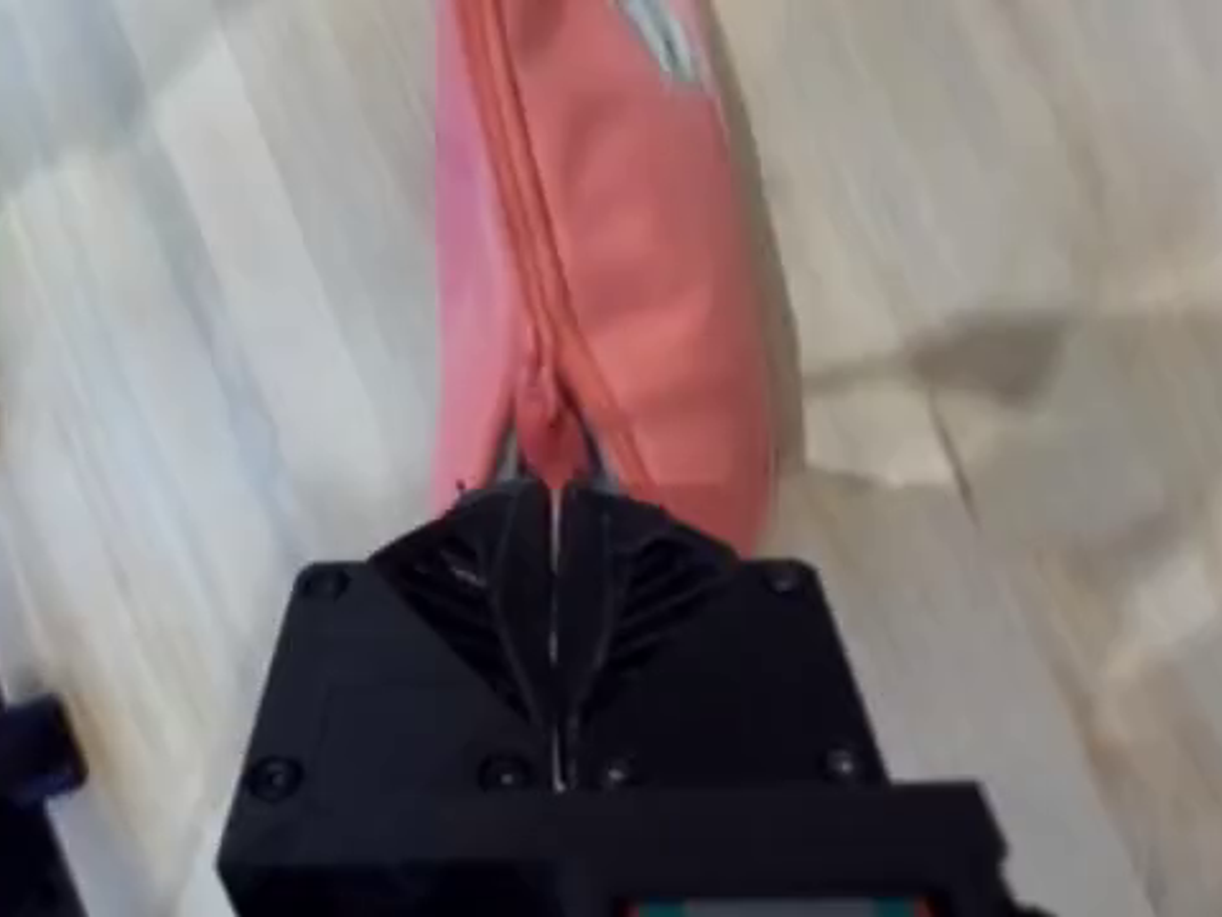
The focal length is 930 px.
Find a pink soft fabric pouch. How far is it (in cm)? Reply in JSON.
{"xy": [602, 340], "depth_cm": 22.2}
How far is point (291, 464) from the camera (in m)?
0.369
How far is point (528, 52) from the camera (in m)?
0.217
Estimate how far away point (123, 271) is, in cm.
39.4
